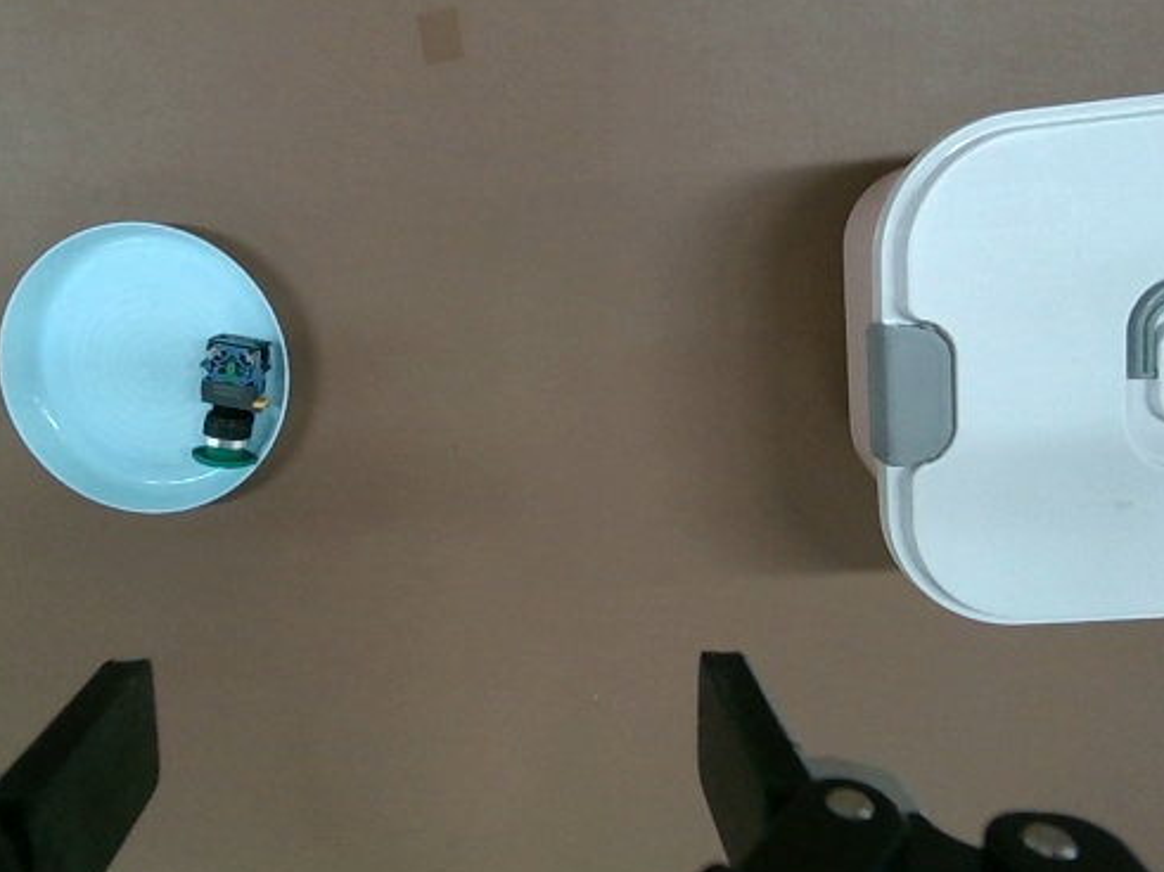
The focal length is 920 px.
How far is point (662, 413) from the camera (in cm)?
57.2
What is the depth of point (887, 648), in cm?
58.9
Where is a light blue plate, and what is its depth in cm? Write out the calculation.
Position in the image: (112, 316)
Opposite edges: (143, 223), (143, 510)
Apparent size = 510 - 223 = 287 px
Physical size ≈ 18.3 cm
Distance = focal length · physical size / apparent size = 920 · 18.3 / 287 = 58.7 cm
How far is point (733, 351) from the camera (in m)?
0.563
